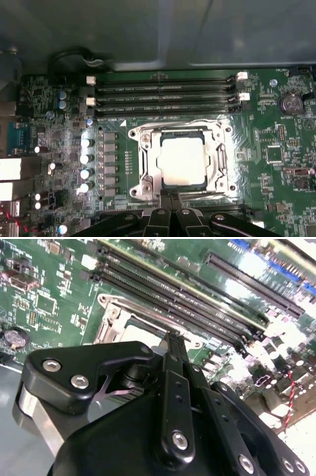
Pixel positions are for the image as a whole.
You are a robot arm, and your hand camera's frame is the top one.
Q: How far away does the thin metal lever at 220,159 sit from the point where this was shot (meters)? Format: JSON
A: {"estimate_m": 0.184}
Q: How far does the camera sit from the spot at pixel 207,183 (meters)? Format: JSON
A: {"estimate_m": 0.181}
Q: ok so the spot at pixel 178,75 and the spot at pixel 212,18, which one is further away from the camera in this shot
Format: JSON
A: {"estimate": "spot at pixel 178,75"}
